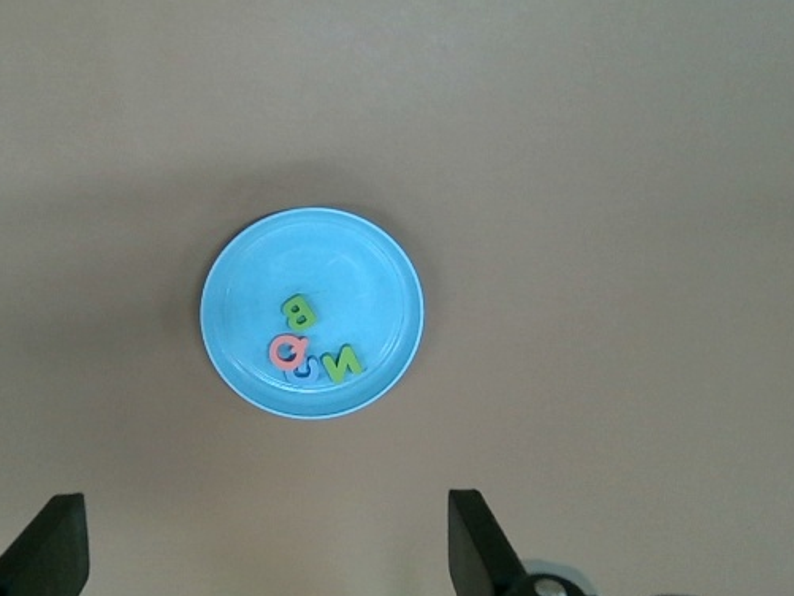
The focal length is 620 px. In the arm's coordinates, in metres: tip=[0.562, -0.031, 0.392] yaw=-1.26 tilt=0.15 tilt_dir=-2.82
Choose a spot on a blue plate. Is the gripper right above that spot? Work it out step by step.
Blue plate: pixel (249, 284)
Going straight down, the gripper lands at: (289, 231)
Gap right in the picture ≈ -0.037 m
Gap up in the picture ≈ -0.048 m
Picture right, in the arm's axes = (cos(yaw), sin(yaw)) = (cos(-1.26), sin(-1.26)) = (0.306, -0.952)
Picture up, in the arm's axes = (-sin(yaw), cos(yaw)) = (0.952, 0.306)
Move = gap right · picture right + gap up · picture up = -0.037 · (0.306, -0.952) + (-0.048) · (0.952, 0.306) = (-0.057, 0.021) m
Goal = tip + move = (0.562, -0.031) + (-0.057, 0.021) = (0.505, -0.010) m
Distance to move = √((-0.057)² + 0.021²) = 0.061 m
Lined up (within 0.02 m)? 0.061 ≥ 0.02, so no
